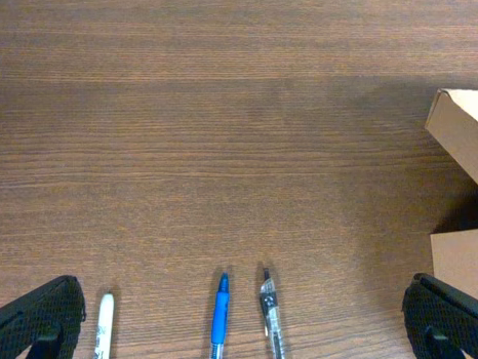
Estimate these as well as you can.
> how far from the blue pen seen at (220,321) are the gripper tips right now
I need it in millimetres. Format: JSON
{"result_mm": 206}
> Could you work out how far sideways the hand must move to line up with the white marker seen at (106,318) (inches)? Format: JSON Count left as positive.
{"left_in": 4.7}
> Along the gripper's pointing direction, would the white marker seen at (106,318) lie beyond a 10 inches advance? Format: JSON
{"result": false}
